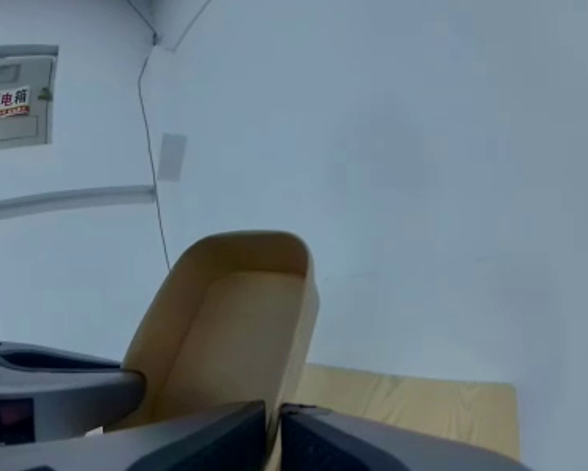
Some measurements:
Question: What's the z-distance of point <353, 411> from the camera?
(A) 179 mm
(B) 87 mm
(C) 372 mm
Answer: C

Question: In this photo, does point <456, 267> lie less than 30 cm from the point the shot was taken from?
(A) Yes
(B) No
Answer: B

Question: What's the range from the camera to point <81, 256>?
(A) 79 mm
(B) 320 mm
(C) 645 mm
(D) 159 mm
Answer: C

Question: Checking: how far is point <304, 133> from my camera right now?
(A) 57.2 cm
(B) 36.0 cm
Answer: A

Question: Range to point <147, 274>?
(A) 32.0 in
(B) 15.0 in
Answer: A

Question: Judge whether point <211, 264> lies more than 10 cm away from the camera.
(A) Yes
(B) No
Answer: A

